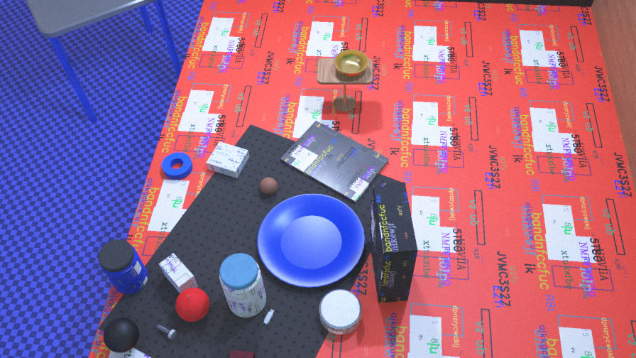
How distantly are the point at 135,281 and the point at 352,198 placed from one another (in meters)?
0.501

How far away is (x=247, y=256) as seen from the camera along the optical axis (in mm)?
1173

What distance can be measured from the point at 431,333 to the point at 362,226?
0.269 m

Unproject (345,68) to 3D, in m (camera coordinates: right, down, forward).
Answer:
(0.066, -0.266, 1.480)

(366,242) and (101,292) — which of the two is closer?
(366,242)

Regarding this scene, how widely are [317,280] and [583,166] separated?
68.9 cm

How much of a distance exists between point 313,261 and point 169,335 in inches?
12.97

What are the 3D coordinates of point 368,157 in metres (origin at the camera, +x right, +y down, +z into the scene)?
(0.119, -0.052, 1.465)

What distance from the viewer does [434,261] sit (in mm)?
1311

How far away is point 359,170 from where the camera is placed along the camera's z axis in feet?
4.738

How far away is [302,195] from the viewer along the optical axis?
1.396 m

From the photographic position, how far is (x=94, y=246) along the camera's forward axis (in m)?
2.101

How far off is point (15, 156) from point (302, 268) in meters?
1.551

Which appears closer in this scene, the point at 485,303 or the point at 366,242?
the point at 485,303

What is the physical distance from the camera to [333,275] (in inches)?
50.45

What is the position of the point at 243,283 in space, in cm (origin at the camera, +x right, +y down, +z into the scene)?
(-13.9, 19.3, 114.1)

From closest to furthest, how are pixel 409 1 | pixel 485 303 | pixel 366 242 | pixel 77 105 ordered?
pixel 485 303 → pixel 366 242 → pixel 409 1 → pixel 77 105

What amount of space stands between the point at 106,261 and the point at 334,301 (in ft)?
1.499

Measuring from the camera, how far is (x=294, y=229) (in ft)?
4.470

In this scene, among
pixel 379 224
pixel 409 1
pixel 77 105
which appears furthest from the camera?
pixel 77 105

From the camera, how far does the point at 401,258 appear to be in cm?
110.9

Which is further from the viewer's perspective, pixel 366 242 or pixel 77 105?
pixel 77 105

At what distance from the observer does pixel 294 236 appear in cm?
135.1
